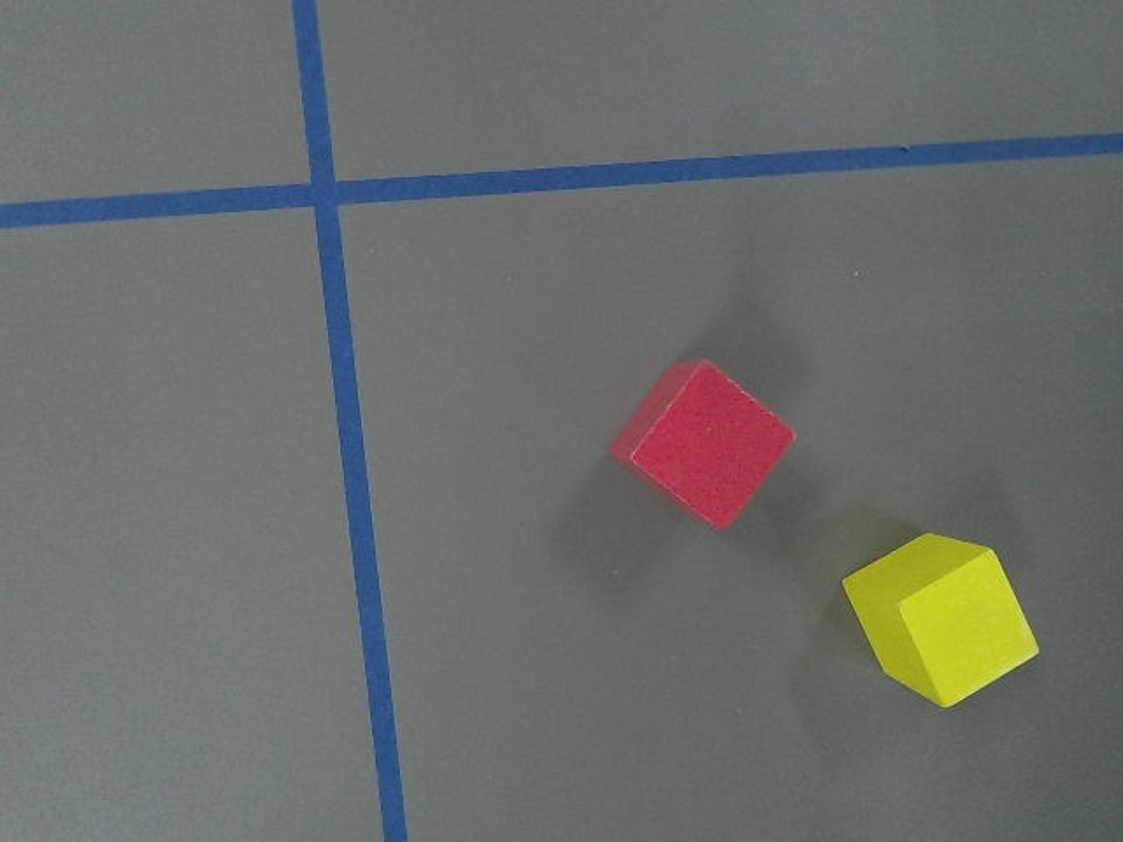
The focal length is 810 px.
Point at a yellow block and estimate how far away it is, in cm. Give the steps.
Pixel: (937, 609)
Endpoints: (905, 544), (977, 688)
Size in pixels = sqrt((977 - 905)^2 + (688 - 544)^2) = 161 px
Physical size ≈ 7.0 cm
Depth = focal length * physical size / size in pixels = 810 * 7.0 / 161 = 35.2 cm
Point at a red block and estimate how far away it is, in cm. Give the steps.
Pixel: (699, 437)
Endpoints: (665, 492), (741, 389)
Size in pixels = sqrt((741 - 665)^2 + (492 - 389)^2) = 128 px
Physical size ≈ 5.1 cm
Depth = focal length * physical size / size in pixels = 810 * 5.1 / 128 = 32.3 cm
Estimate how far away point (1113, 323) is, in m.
0.400
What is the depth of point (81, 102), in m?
0.336
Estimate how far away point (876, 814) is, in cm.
39.2
